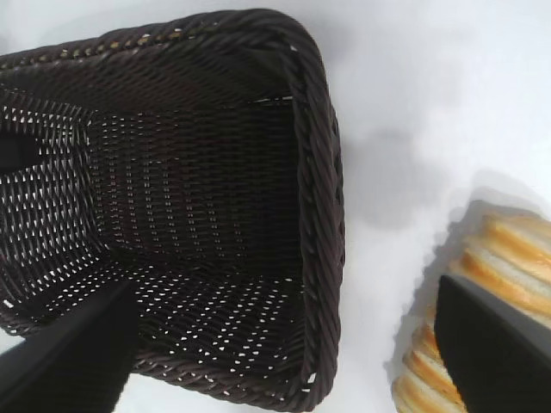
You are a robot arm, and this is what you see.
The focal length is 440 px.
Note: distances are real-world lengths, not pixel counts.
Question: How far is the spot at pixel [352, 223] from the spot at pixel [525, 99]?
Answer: 13.4 cm

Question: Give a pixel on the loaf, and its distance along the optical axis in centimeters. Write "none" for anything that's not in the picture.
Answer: [508, 272], 24.9 cm

